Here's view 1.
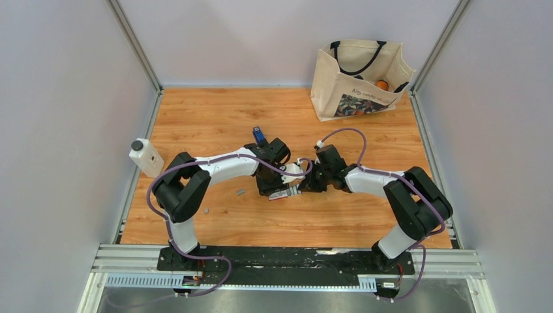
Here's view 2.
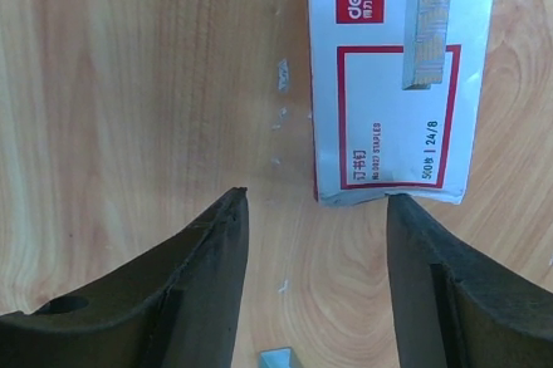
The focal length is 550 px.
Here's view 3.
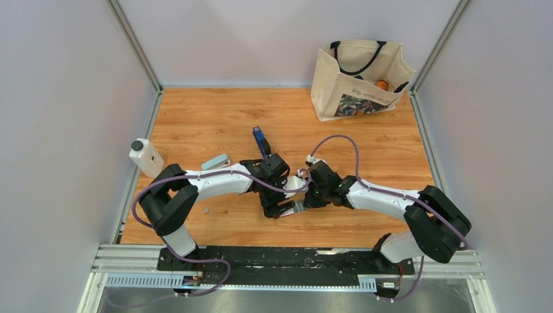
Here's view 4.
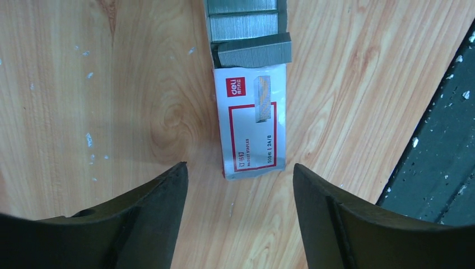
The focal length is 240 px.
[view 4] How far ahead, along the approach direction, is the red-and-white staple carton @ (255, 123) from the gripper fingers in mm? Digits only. 12
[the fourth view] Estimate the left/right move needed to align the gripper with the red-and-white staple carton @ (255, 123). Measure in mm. right by 9
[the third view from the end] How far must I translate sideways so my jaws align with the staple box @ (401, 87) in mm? right by 19
